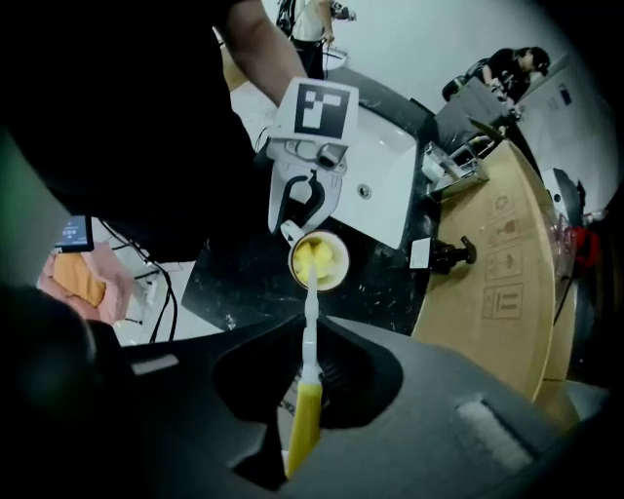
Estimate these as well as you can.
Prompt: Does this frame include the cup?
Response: yes

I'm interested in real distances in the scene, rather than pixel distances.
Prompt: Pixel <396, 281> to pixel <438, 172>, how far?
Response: approximately 35 centimetres

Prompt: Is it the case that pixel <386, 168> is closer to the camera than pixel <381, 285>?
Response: no

